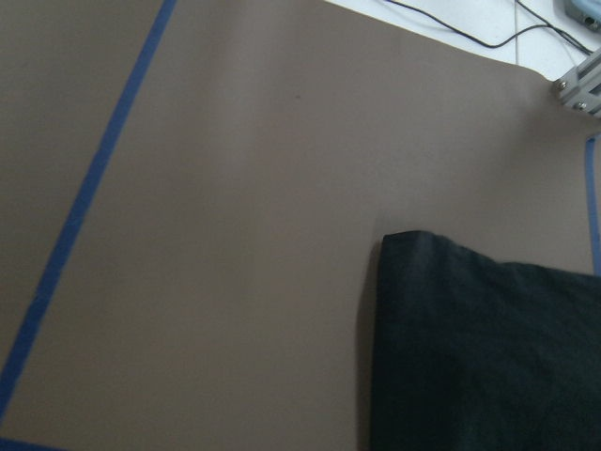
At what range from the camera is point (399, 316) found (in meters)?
0.29

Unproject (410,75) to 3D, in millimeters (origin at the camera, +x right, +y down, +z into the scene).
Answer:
(98, -136, 391)

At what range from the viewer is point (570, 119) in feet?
1.38

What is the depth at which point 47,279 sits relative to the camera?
26.0 cm

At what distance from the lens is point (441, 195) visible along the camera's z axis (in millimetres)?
351

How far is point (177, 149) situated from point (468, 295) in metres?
0.23

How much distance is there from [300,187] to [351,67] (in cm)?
13.0

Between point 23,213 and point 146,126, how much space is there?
98 millimetres

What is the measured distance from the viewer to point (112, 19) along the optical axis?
0.34 metres

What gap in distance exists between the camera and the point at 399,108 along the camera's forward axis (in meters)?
0.37

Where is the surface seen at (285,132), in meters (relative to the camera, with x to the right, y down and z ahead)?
(-0.012, -0.074, 0.338)

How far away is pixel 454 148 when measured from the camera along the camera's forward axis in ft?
1.22

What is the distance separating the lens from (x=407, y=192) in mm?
345

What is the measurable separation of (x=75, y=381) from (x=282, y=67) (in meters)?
0.27

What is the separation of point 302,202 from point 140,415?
6.75 inches

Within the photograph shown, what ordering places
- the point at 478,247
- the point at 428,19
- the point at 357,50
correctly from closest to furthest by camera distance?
the point at 478,247
the point at 357,50
the point at 428,19

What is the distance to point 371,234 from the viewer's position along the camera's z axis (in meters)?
0.32

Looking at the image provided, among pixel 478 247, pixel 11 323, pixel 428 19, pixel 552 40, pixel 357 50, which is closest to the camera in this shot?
pixel 11 323

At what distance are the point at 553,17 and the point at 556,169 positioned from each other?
38.9 cm

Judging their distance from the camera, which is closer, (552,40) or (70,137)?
(70,137)

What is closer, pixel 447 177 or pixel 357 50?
pixel 447 177

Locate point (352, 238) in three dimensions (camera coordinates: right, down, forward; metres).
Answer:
(0.038, 0.007, 0.319)
